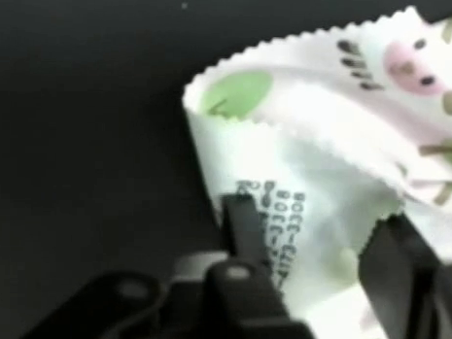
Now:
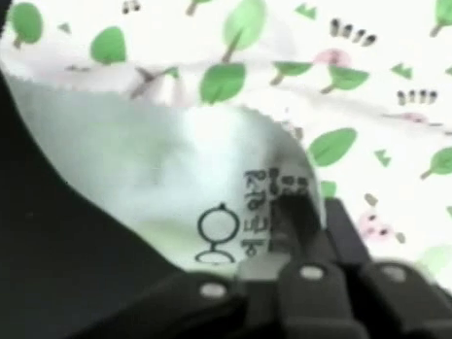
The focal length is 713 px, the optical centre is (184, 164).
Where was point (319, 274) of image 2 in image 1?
on the gripper
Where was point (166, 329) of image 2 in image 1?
on the gripper
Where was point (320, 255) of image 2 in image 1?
on the gripper
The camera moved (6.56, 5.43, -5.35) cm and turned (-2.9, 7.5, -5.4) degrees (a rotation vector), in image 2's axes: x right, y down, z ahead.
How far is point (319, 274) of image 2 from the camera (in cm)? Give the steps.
Match in image 1: it moves with the camera, so can't triangulate
Depth ≈ 12.7 cm
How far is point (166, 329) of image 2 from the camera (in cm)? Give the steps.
Match in image 1: it moves with the camera, so can't triangulate
Depth ≈ 10.8 cm
